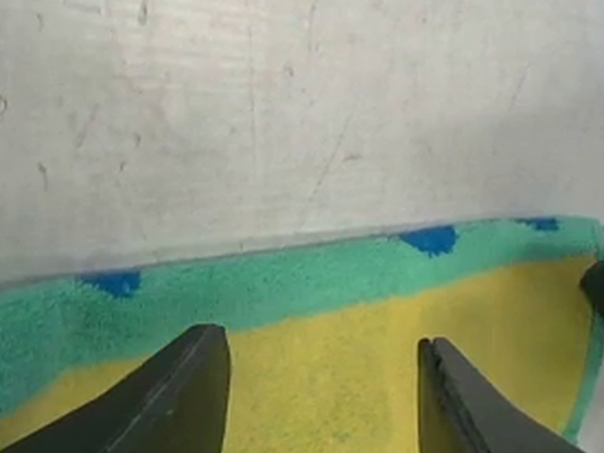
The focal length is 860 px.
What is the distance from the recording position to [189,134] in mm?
202

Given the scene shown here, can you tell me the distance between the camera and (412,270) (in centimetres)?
25.1

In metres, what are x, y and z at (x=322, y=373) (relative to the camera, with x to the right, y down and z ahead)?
(0.006, 0.040, 0.236)

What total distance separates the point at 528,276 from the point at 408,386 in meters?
0.063

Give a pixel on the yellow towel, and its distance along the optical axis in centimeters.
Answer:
[311, 375], 23.3 centimeters

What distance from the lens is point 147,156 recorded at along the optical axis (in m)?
0.195

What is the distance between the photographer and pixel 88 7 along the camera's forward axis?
0.180m

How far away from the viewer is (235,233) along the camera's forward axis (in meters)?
0.215

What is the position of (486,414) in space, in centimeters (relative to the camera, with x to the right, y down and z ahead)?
(2.2, 2.2, 10.1)

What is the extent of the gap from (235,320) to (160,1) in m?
0.076

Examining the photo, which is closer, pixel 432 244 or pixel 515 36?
pixel 432 244

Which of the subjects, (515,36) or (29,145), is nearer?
(29,145)

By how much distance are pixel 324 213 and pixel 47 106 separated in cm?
8.5

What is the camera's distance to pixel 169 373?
0.119m

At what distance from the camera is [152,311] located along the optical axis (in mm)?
192

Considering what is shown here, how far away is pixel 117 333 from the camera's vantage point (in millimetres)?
185

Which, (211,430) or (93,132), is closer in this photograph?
(211,430)

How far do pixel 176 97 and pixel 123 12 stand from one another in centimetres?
2.2
